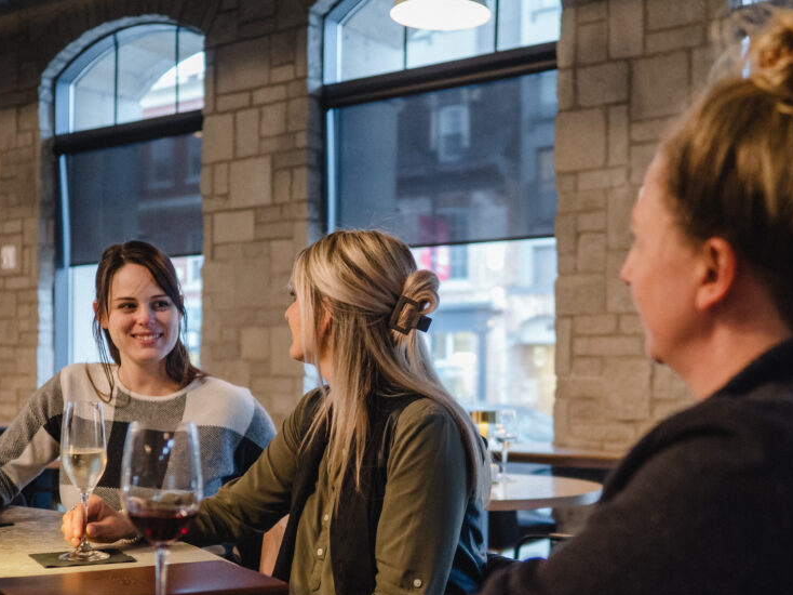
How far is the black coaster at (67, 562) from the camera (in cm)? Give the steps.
Edges: (35, 560), (132, 556)
Physical size: about 15.4 cm
Size in the image = sqrt((132 - 35)^2 + (560 - 556)^2) = 97 px
Focal length: about 940 px
Distance from the camera = focal length * physical size / size in the image = 940 * 15.4 / 97 = 149.2 cm
